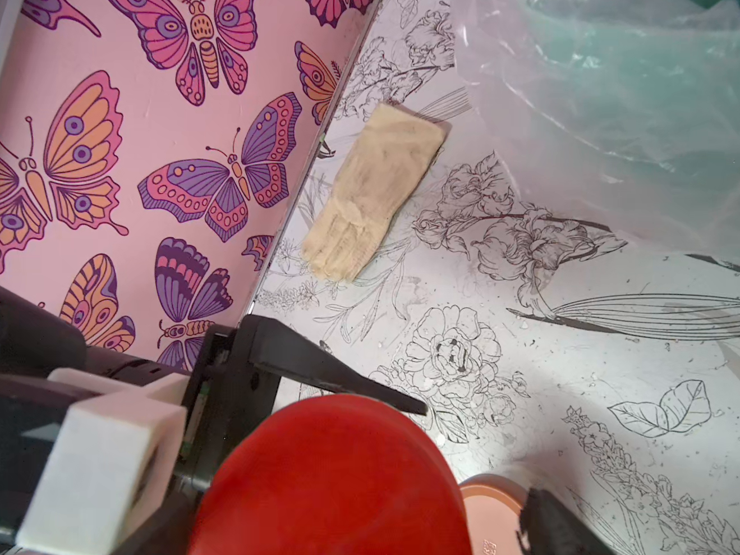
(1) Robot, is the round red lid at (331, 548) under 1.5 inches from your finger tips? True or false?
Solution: True.
